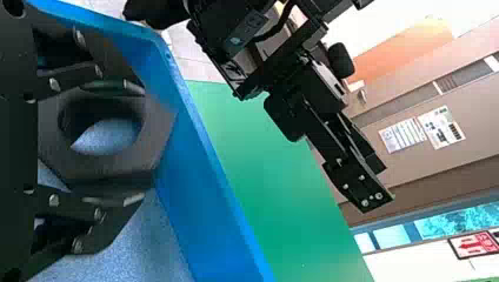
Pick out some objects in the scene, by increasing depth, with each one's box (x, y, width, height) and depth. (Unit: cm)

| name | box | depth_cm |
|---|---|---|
| blue plastic bin | [29, 0, 244, 282] | 29.1 |
| red and white sign | [448, 231, 51, 29] | 114.3 |
| white paper notice | [418, 106, 48, 43] | 219.3 |
| white paper notice | [379, 118, 48, 36] | 234.5 |

